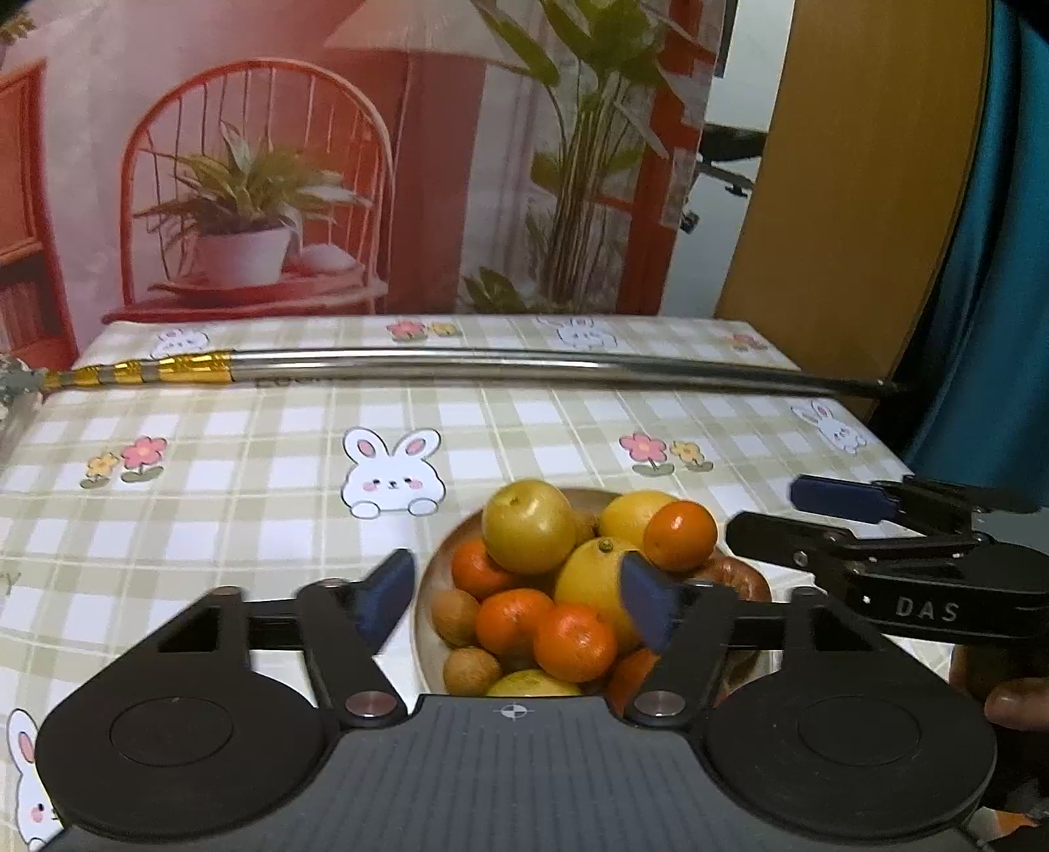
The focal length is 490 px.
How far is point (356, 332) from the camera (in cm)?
49.4
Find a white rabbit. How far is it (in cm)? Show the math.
Location: (402, 480)
Opposite edges: (349, 473), (436, 473)
Size in pixels = 436 − 349 = 87 px
Actual size ≈ 6.2 cm
Distance from the camera = focal length × actual size ÷ size in pixels = 490 × 6.2 ÷ 87 = 34.9 cm
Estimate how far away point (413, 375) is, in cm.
42.2
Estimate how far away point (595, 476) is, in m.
0.362
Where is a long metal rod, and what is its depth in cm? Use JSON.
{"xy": [406, 362], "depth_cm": 41.5}
